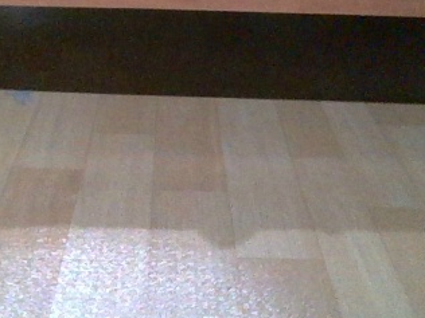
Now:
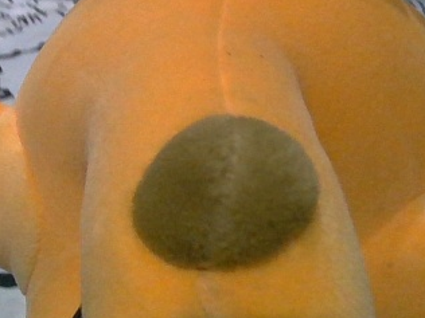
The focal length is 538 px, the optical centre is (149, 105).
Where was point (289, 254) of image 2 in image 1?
out of view
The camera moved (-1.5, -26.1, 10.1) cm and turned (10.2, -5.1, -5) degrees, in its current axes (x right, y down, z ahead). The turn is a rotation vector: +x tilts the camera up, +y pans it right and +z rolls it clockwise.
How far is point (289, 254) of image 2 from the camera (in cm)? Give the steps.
In image 1: out of view, so can't triangulate
Depth ≈ 7.0 cm
